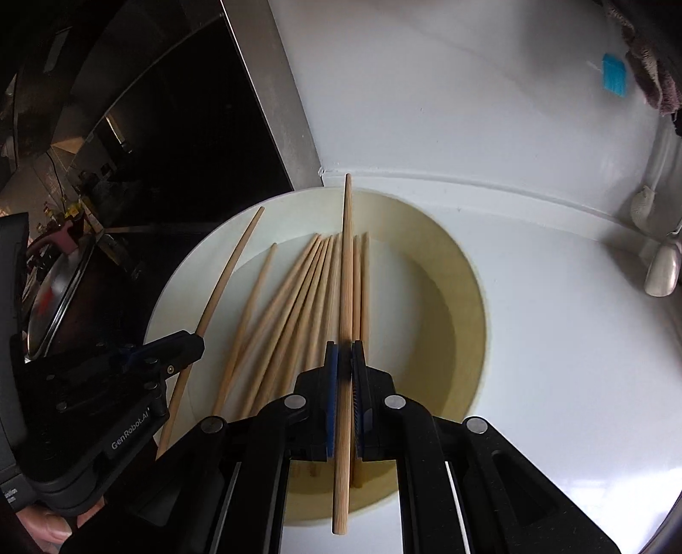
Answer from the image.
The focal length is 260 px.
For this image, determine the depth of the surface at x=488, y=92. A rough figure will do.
The camera is 19 cm from the surface at x=488, y=92.
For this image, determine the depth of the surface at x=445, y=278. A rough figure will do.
The camera is 21 cm from the surface at x=445, y=278.
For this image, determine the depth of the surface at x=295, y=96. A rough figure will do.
The camera is 26 cm from the surface at x=295, y=96.
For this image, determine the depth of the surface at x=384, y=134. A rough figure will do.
The camera is 29 cm from the surface at x=384, y=134.
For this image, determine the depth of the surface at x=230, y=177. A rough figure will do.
The camera is 31 cm from the surface at x=230, y=177.
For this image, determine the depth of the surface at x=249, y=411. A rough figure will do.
The camera is 19 cm from the surface at x=249, y=411.
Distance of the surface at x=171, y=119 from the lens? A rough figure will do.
It's roughly 24 cm from the lens.
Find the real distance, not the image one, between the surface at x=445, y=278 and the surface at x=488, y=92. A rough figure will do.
Around 21 cm.
